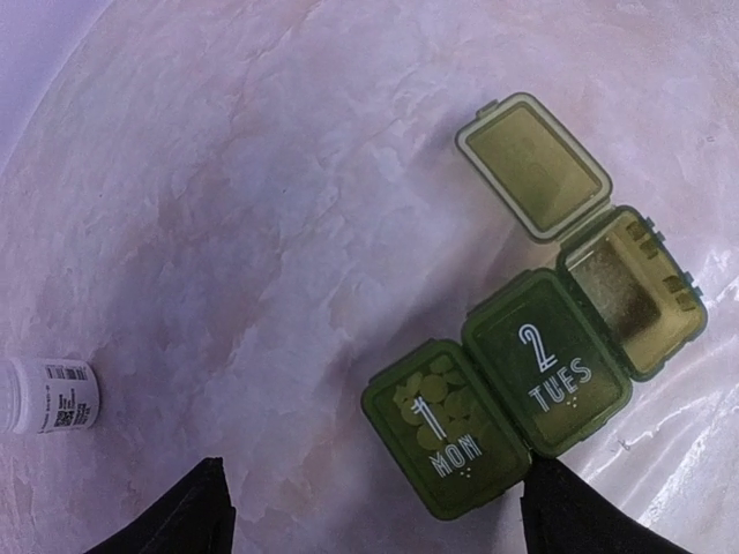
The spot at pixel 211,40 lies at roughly 17.3 cm from the camera.
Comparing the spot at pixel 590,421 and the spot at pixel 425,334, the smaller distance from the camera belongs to the spot at pixel 590,421.
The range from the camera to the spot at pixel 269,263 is 13.8 cm.
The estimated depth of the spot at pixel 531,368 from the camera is 8.6 cm.
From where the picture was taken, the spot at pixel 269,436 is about 12.6 cm away.
